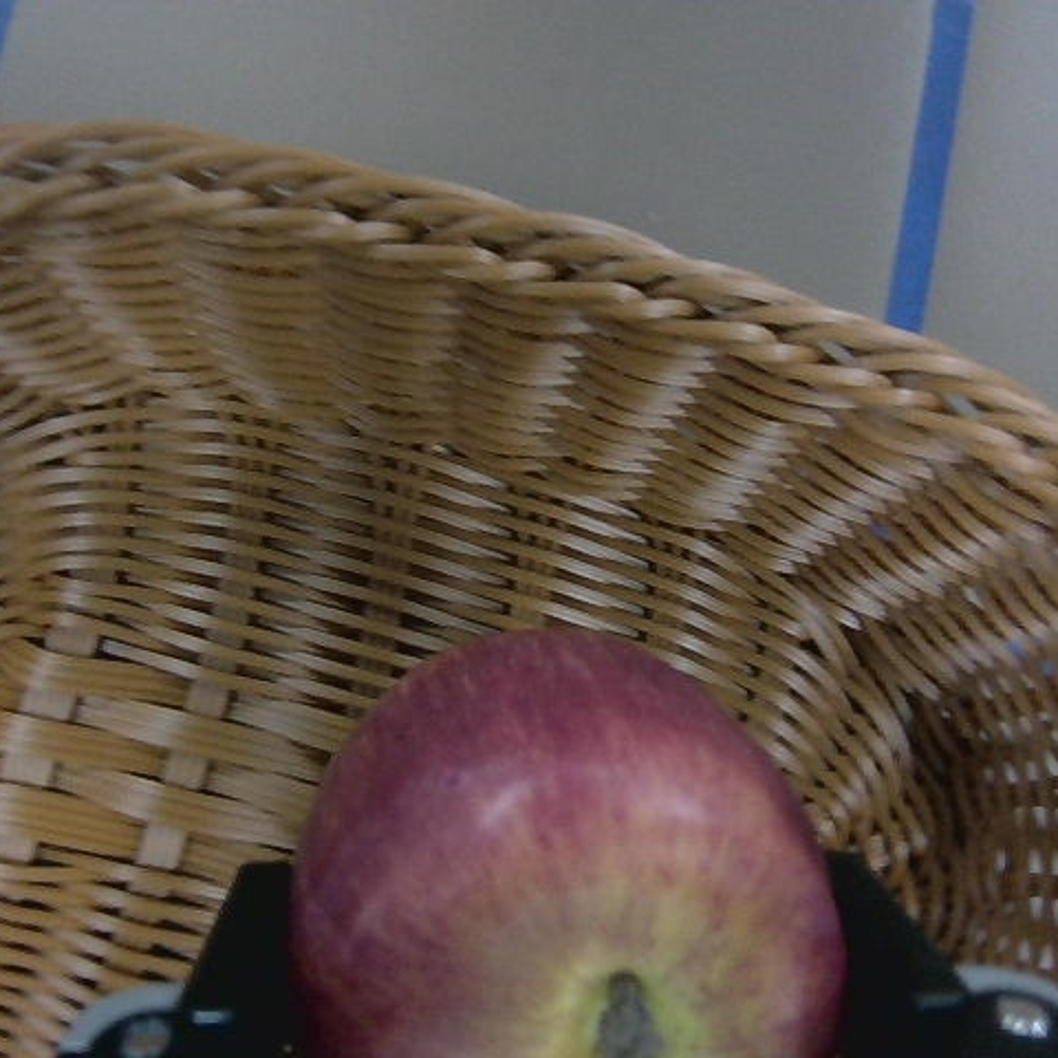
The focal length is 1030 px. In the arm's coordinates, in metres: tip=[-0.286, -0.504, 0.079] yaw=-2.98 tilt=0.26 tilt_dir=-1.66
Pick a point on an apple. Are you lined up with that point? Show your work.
Apple: pixel (560, 860)
Where the gripper would land: (545, 898)
Gap right in the picture ≈ -0.002 m
Gap up in the picture ≈ 0.012 m
Picture right, in the arm's axes = (cos(yaw), sin(yaw)) = (cos(-2.98), sin(-2.98)) = (-0.987, -0.161)
Picture up, in the arm's axes = (-sin(yaw), cos(yaw)) = (0.161, -0.987)
Move = gap right × picture right + gap up × picture up = -0.002 × (-0.987, -0.161) + 0.012 × (0.161, -0.987) = (0.004, -0.012) m
Goal = tip + move = (-0.286, -0.504) + (0.004, -0.012) = (-0.282, -0.516) m
Distance to move = √(0.004² + (-0.012)²) = 0.013 m
Lined up (within 0.02 m)? 0.013 < 0.02, so yes
